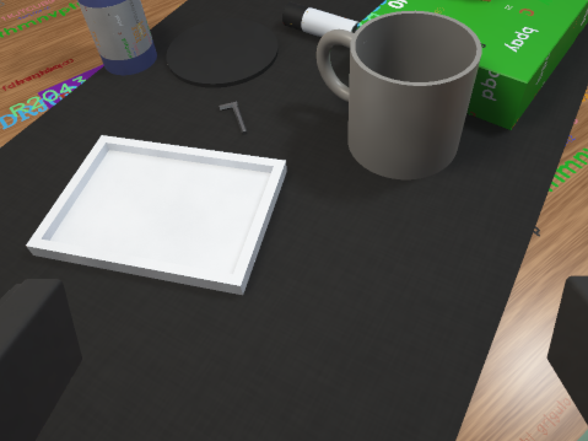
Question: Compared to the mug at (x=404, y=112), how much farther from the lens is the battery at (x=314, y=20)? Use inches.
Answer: 5.6

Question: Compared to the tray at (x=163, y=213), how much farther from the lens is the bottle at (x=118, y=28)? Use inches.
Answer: 2.8

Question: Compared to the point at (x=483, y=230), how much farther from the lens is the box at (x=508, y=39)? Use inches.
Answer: 2.0

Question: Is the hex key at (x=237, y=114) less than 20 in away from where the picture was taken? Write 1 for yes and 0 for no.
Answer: 1

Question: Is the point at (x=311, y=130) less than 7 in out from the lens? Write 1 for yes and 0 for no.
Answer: 0

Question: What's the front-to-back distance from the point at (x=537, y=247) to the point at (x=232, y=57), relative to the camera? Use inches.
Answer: 5.3

